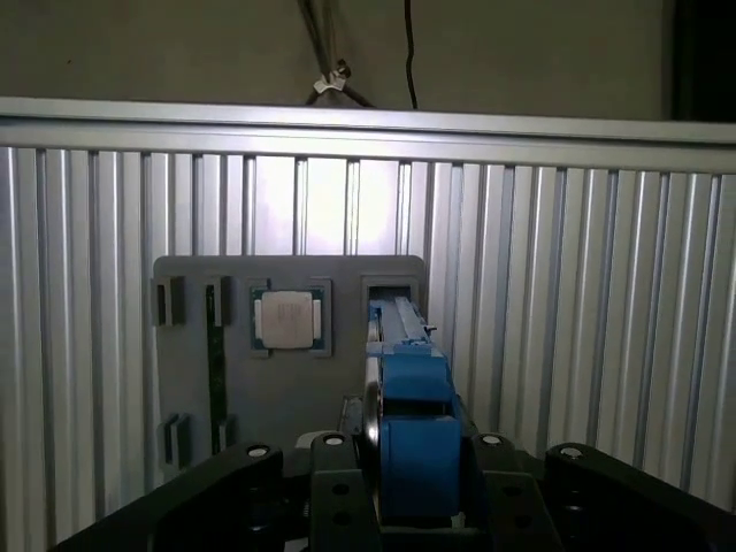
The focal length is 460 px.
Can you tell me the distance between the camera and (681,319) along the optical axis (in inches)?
14.01

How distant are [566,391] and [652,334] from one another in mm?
82

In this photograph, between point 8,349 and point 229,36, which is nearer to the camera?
point 8,349

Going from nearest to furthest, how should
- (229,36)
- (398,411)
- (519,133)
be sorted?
(398,411) < (519,133) < (229,36)

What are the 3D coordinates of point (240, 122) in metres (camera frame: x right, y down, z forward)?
(-0.096, -0.119, 0.340)

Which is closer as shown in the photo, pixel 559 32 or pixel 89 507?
pixel 89 507

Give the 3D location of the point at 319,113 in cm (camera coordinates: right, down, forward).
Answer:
(-3.7, -12.6, 33.9)

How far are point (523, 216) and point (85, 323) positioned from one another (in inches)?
13.85

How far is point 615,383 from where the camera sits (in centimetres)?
35.9

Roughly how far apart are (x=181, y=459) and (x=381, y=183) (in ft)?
0.843

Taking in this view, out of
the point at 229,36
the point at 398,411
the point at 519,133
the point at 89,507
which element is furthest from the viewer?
the point at 229,36

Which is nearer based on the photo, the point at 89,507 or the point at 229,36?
the point at 89,507

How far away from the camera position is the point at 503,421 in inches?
14.21

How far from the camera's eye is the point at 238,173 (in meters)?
0.344

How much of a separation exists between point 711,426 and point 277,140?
0.412 m

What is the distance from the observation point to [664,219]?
351 millimetres

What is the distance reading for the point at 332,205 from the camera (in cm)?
34.7

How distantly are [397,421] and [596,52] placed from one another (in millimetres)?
1282

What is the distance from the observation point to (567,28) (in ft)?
3.615

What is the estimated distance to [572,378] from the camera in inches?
14.20

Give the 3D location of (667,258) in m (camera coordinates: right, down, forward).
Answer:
(0.233, -0.018, 0.352)

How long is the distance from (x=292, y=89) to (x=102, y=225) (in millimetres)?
863

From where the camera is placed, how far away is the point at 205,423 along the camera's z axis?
13.98 inches
